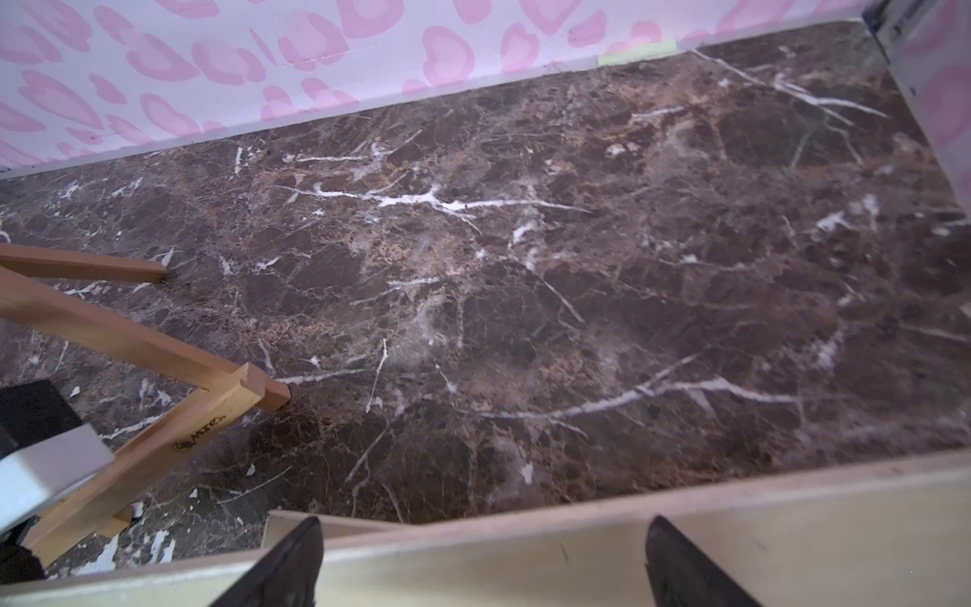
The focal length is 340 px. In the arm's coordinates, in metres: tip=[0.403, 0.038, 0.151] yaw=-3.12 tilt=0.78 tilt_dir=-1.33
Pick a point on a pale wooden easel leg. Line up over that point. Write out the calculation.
Pale wooden easel leg: pixel (170, 441)
Spot straight below the gripper: (529, 448)
Offset right in the picture ≈ -0.227 m
Offset up in the picture ≈ 0.004 m
Picture right, in the arm's axes = (cos(yaw), sin(yaw)) = (cos(-3.12), sin(-3.12)) = (-1.000, -0.022)
Picture up, in the arm's axes = (-sin(yaw), cos(yaw)) = (0.022, -1.000)
Move = offset right * picture right + offset up * picture up = -0.227 * (-1.000, -0.022) + 0.004 * (0.022, -1.000) = (0.227, 0.001) m
Goal = tip + move = (0.403, 0.038) + (0.227, 0.001) = (0.630, 0.039) m
Length of the move = sqrt(0.227^2 + 0.001^2) = 0.227 m
Lined up to begin with (within 0.02 m)? 0.227 >= 0.02, so no
